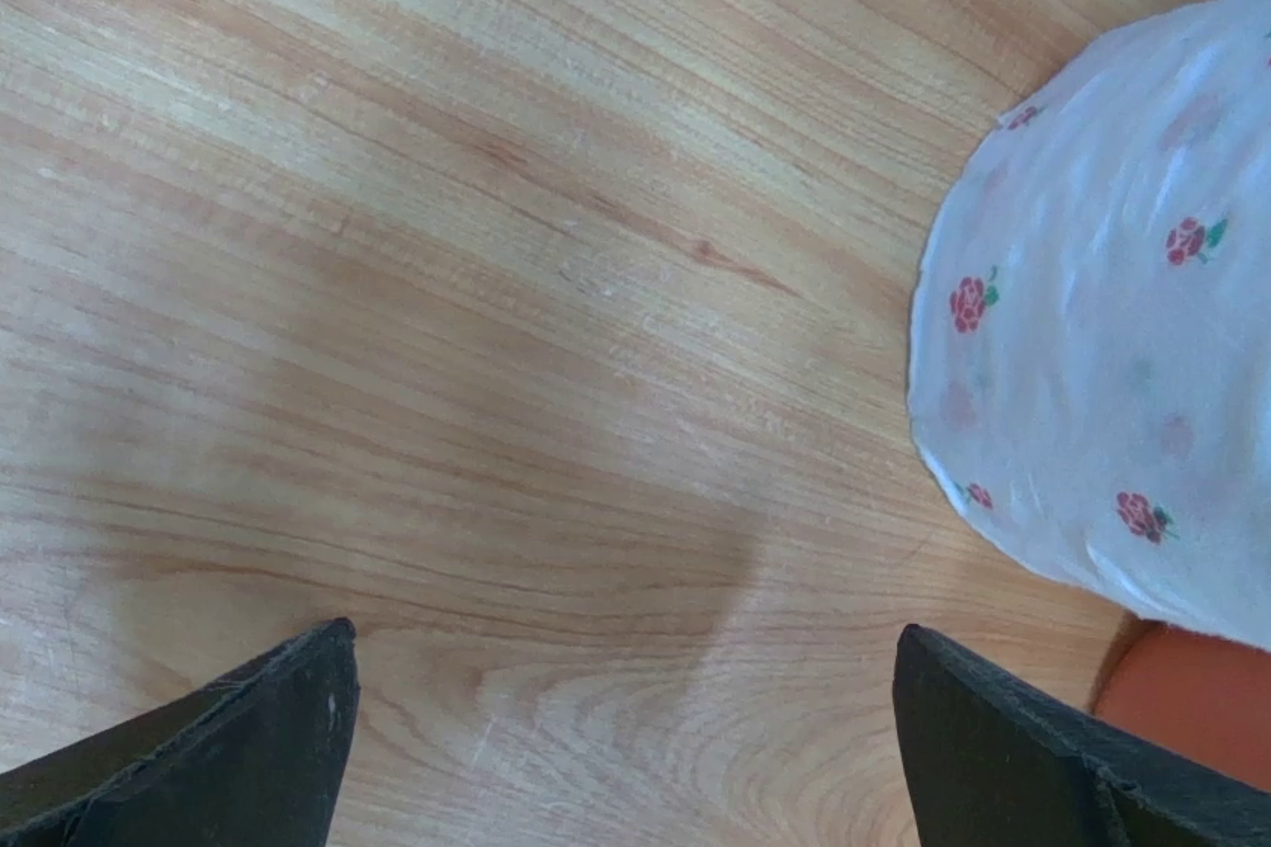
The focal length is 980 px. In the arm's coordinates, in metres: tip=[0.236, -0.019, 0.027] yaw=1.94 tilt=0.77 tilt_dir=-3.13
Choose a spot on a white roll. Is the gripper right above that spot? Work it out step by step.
White roll: pixel (1249, 315)
Spot straight below the gripper: (584, 618)
Offset right in the image ~ 0.062 m
Offset up in the image ~ 0.049 m
Image right, in the arm's axes = (cos(yaw), sin(yaw)) = (cos(1.94), sin(1.94)) = (-0.361, 0.933)
Image up, in the arm's axes = (-sin(yaw), cos(yaw)) = (-0.933, -0.361)
Move = offset right * image right + offset up * image up = 0.062 * (-0.361, 0.933) + 0.049 * (-0.933, -0.361) = (-0.068, 0.040) m
Target = tip + move = (0.236, -0.019) + (-0.068, 0.040) = (0.168, 0.021) m
Distance to move = sqrt((-0.068)**2 + 0.040**2) = 0.079 m
Lined up (within 0.02 m)? 0.079 >= 0.02, so no
